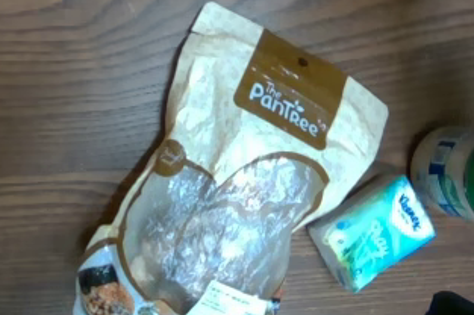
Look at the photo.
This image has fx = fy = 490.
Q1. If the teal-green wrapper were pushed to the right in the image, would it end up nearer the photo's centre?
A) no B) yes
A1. A

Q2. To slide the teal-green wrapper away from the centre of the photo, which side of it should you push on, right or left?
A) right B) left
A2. B

